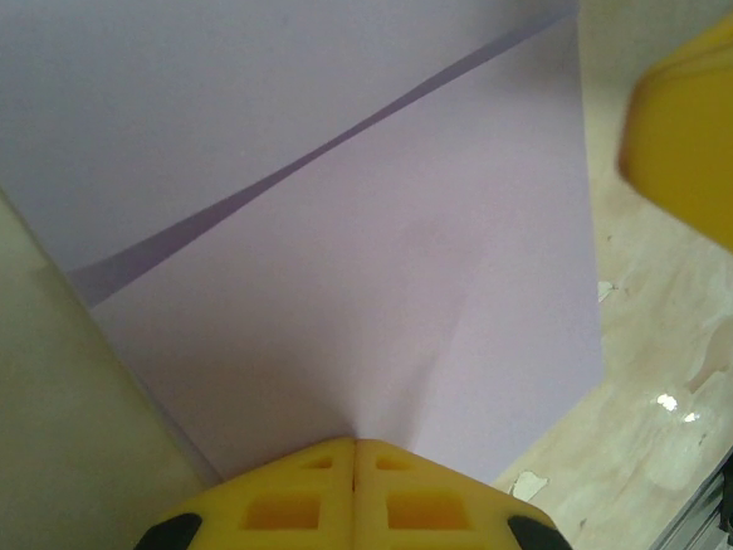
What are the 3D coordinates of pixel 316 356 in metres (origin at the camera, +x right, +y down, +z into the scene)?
(-0.008, 0.014, 0.083)

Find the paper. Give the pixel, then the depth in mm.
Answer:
[333,228], 78 mm

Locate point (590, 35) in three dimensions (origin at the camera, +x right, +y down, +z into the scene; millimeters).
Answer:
(44, -48, 100)

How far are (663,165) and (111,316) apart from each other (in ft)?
0.243

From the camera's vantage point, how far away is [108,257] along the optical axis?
60 mm

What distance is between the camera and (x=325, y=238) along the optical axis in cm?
7.7

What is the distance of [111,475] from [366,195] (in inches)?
2.20

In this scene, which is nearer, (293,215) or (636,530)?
(293,215)

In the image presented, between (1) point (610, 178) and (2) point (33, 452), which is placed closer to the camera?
(2) point (33, 452)

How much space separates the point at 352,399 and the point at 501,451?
0.053 metres

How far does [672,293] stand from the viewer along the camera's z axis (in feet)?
0.503

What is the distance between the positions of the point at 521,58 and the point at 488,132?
1.5cm

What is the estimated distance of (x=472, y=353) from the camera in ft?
0.347

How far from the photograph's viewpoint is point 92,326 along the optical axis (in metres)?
0.061

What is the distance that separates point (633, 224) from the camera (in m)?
0.129

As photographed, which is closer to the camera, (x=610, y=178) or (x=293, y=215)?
(x=293, y=215)

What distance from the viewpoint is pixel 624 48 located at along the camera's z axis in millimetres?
107

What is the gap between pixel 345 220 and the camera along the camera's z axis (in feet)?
0.258
